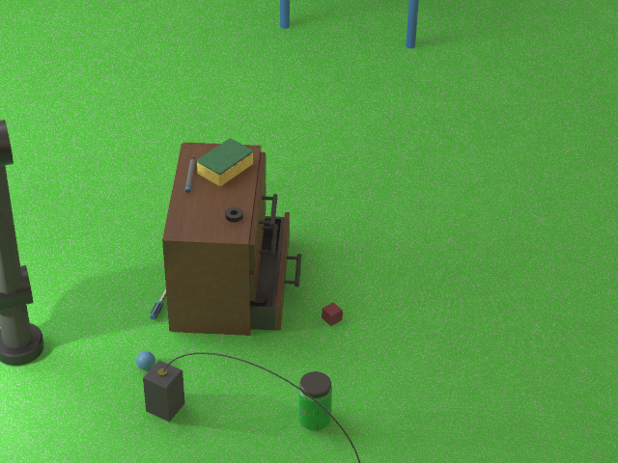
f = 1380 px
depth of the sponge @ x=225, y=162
3.10 metres or so.
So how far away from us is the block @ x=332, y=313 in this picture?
It's roughly 3.14 metres from the lens.
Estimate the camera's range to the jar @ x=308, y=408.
It's about 2.88 metres away.
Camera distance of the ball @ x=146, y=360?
Maybe 3.02 metres.
